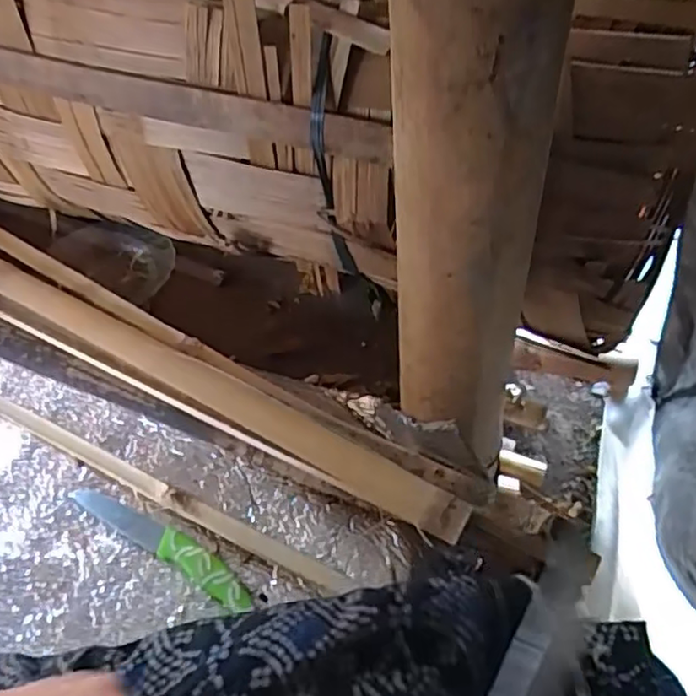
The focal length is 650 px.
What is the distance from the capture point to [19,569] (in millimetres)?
459

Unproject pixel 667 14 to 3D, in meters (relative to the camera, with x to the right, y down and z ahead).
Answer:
(0.183, -0.191, 0.373)

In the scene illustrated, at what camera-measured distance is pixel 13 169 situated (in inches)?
24.21

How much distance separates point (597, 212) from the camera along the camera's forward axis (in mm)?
410

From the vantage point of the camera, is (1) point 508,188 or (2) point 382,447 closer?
(1) point 508,188

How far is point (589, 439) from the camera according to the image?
3.980 feet

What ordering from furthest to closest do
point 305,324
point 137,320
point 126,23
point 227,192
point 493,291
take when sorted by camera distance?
point 305,324, point 137,320, point 227,192, point 126,23, point 493,291

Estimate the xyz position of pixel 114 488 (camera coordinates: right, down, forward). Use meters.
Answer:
(-0.183, 0.110, 0.503)

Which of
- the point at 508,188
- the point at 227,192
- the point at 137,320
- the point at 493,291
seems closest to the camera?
the point at 508,188

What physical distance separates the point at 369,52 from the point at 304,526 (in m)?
0.32

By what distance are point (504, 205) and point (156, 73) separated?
28.2 cm

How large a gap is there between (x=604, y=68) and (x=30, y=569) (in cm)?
49.8

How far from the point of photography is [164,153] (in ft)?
1.65

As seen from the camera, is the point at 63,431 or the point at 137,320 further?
the point at 137,320

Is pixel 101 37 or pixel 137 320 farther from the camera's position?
pixel 137 320

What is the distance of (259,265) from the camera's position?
2.287ft

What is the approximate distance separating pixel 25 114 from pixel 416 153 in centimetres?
37.7

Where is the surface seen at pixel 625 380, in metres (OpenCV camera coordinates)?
(0.472, 0.055, 1.106)

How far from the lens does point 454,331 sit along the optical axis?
0.39 m

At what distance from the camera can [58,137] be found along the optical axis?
1.758 ft

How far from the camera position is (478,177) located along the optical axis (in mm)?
311

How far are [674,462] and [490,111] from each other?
75.7cm

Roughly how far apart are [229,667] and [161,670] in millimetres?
36
